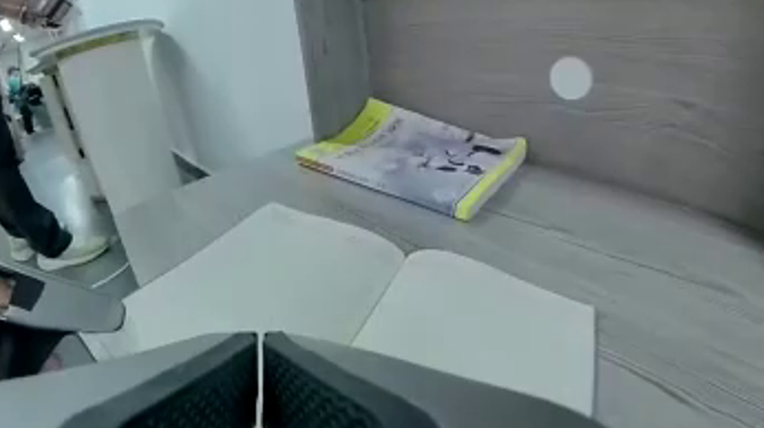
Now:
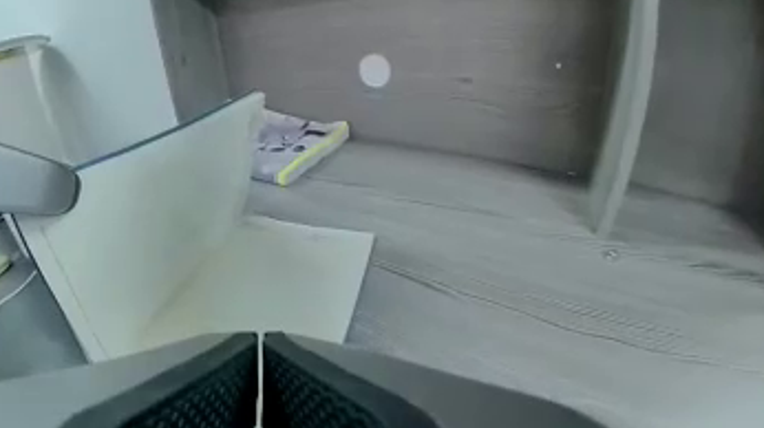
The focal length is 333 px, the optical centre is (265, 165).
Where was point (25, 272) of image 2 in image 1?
[120, 260]
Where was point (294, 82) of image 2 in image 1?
[463, 85]
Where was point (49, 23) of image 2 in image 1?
[165, 7]
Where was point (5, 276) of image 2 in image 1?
[102, 259]
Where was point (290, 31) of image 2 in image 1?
[459, 21]
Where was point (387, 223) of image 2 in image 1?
[607, 292]
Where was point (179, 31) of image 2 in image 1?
[322, 15]
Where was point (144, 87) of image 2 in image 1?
[264, 77]
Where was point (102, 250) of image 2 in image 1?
hidden
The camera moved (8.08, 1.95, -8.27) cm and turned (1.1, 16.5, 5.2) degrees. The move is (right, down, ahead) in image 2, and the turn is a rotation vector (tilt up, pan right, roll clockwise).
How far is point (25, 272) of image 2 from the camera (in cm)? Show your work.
In image 1: (120, 260)
Lens distortion: too large to triangulate
Depth ≈ 100.3 cm
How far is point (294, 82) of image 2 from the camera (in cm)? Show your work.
In image 1: (463, 85)
Lens distortion: too large to triangulate
Depth ≈ 58.1 cm
